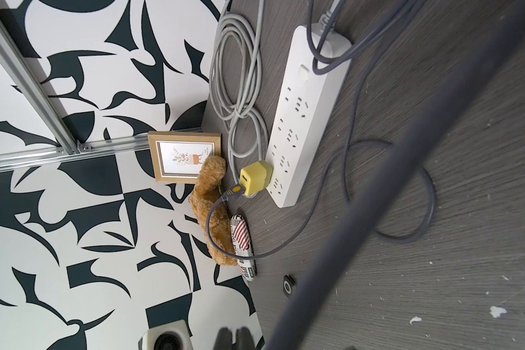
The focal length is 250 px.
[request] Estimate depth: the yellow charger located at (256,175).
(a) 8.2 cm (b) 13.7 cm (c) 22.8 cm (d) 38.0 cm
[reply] (d)
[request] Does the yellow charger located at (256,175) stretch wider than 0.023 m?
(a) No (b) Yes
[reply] (b)
